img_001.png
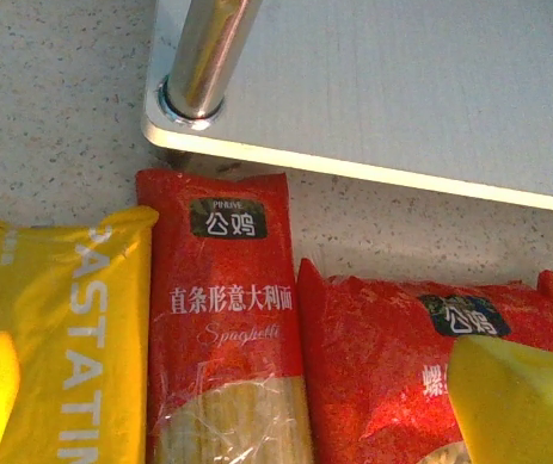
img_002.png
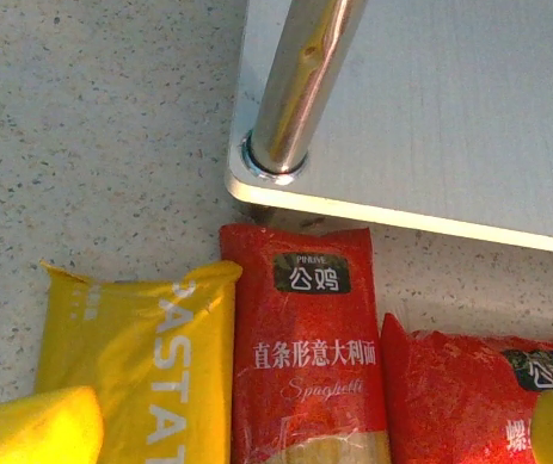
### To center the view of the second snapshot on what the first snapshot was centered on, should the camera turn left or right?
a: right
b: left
a

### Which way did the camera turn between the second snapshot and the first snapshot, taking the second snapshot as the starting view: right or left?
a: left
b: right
b

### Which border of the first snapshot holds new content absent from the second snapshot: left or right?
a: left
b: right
b

